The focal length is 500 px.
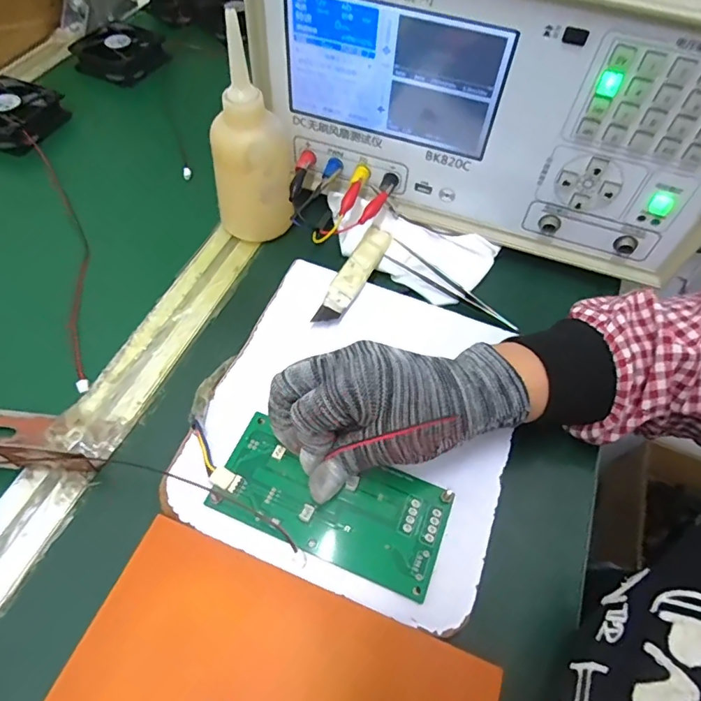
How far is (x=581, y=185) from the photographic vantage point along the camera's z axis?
1.186 ft

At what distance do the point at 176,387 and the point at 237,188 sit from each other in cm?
16.3

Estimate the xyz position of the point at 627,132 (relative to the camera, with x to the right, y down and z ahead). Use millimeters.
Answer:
(181, -143, 325)

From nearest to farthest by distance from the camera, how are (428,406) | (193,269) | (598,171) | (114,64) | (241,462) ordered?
1. (428,406)
2. (241,462)
3. (598,171)
4. (193,269)
5. (114,64)

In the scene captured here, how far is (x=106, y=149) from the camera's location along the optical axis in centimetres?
52.6

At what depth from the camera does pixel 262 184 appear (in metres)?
0.39

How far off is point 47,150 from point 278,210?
0.992 ft

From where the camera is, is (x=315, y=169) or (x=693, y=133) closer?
(x=693, y=133)

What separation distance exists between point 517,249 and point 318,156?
0.612 ft

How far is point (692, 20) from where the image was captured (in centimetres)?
26.3

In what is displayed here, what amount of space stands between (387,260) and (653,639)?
29.6 cm

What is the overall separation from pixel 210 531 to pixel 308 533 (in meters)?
0.06

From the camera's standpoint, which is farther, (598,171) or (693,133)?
(598,171)

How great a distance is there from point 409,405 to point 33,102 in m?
0.51

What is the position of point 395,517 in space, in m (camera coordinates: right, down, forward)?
(0.026, 0.098, 0.291)

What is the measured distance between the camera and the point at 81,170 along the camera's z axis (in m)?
0.53

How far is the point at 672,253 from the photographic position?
14.82 inches

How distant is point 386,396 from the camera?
0.26m

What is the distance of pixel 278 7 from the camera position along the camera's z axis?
34.2cm

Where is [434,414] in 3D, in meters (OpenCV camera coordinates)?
(0.045, 0.034, 0.263)

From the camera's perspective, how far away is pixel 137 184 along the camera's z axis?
53.2 cm

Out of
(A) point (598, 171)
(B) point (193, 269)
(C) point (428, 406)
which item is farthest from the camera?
(B) point (193, 269)

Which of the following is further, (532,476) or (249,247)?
(249,247)
